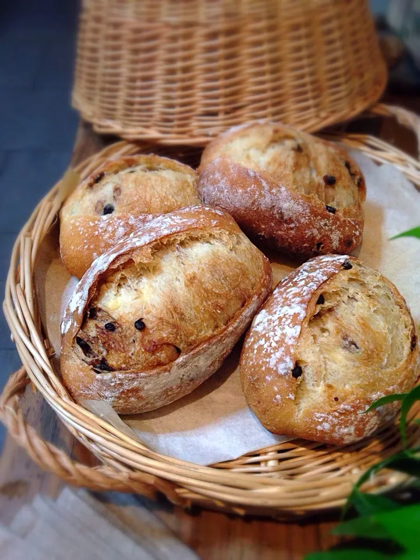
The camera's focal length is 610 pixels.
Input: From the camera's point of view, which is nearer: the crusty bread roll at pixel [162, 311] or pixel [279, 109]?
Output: The crusty bread roll at pixel [162, 311].
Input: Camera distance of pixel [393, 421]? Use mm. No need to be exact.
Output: 336 mm.
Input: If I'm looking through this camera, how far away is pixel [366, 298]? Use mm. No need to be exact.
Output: 348 mm.
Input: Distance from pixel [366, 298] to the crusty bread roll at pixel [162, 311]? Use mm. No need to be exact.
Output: 117 mm.
